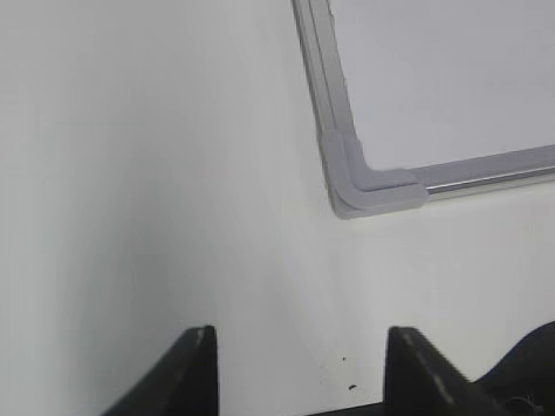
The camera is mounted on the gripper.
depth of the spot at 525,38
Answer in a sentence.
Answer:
Relative to the camera, the spot at 525,38 sits at a depth of 33.5 cm.
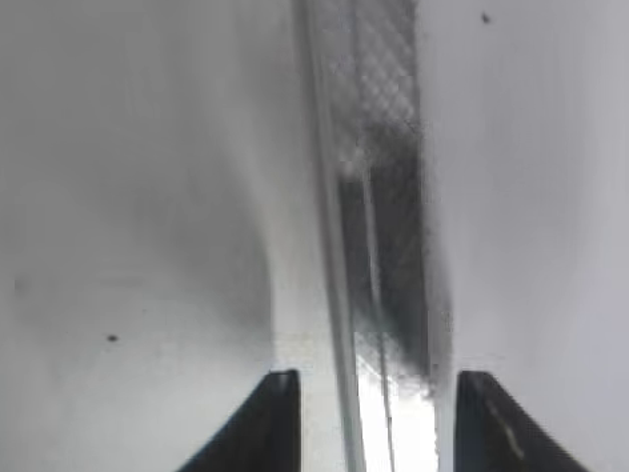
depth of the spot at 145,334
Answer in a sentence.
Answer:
Relative to the camera, the spot at 145,334 sits at a depth of 13.0 cm.
